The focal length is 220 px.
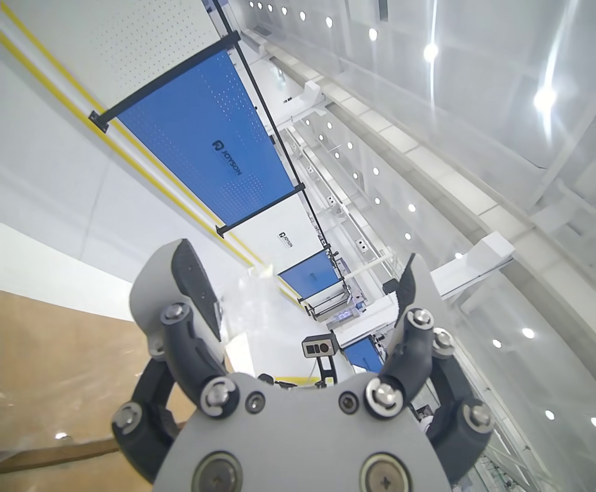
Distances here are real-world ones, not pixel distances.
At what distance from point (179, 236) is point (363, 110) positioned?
9542 millimetres

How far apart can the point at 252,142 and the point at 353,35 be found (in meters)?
8.763

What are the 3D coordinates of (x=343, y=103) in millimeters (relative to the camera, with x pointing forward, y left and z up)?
(9197, -1664, 6024)

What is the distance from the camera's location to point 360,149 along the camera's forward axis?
30.204 ft

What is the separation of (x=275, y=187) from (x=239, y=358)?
81.47 inches

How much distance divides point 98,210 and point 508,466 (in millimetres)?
11066

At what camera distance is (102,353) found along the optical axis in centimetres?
20.4

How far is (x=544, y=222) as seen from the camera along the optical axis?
4.995 meters

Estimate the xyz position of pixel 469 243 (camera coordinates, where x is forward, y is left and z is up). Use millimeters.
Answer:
(7350, -5596, 98)

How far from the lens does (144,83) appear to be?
146.6 cm

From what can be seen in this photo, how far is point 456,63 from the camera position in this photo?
16.857 feet

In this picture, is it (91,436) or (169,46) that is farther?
(169,46)

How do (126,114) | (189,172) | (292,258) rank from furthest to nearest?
(292,258) > (189,172) > (126,114)

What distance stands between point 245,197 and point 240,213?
0.813 feet

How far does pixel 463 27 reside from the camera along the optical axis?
4.451m

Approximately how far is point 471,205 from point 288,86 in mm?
8234

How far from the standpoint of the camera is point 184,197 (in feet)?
7.197

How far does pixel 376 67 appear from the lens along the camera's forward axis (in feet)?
24.739

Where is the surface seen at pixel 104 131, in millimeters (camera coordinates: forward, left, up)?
(1514, 1442, 833)

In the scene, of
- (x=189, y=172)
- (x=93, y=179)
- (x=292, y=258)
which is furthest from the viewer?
(x=292, y=258)

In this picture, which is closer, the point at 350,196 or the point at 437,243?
the point at 437,243

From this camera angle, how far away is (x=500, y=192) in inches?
232.24

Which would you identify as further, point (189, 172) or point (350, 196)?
point (350, 196)
